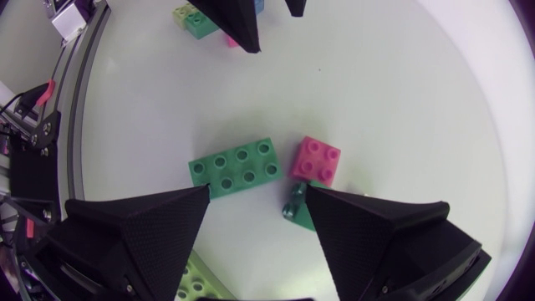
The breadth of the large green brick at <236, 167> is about 3 centimetres.
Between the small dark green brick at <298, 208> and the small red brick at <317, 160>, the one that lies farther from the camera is the small red brick.
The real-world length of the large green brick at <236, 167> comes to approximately 6 centimetres.
